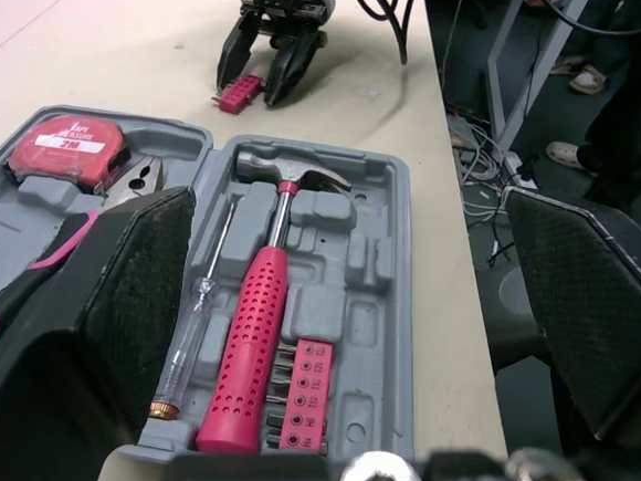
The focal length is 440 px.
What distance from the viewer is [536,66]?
109.8cm

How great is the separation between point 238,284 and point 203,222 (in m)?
0.04

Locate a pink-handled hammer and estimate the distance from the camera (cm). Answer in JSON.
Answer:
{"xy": [265, 325], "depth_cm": 20.2}

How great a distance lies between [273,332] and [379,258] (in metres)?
0.07

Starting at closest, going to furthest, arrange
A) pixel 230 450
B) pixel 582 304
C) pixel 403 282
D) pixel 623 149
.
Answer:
pixel 582 304 → pixel 230 450 → pixel 403 282 → pixel 623 149

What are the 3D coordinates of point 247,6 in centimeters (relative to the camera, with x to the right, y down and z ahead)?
(-6.1, -19.5, 35.7)

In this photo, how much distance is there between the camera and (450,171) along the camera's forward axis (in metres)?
0.33

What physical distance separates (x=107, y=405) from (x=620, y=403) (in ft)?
0.24

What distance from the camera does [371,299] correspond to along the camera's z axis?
8.97 inches

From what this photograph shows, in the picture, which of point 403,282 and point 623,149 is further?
point 623,149

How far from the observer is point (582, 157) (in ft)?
4.07

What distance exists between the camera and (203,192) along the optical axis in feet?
0.84

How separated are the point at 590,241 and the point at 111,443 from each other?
81 millimetres

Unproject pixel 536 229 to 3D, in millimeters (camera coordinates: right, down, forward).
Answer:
(43, -2, 85)

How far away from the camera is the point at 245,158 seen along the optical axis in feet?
0.89

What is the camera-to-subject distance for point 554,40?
104.3cm

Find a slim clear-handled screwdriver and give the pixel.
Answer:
[196, 325]

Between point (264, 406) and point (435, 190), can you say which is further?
point (435, 190)

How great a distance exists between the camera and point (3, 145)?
0.856 ft
